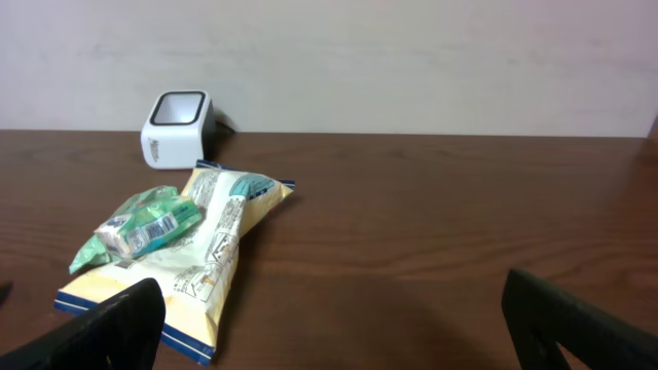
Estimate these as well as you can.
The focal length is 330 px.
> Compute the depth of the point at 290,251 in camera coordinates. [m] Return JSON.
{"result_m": 0.347}
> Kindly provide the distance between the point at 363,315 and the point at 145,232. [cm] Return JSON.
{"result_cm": 20.0}
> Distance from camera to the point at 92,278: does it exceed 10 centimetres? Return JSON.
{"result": true}
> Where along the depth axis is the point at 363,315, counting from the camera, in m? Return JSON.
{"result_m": 0.279}
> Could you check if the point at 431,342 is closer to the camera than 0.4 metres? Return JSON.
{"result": true}
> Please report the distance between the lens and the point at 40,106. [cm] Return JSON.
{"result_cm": 61.3}
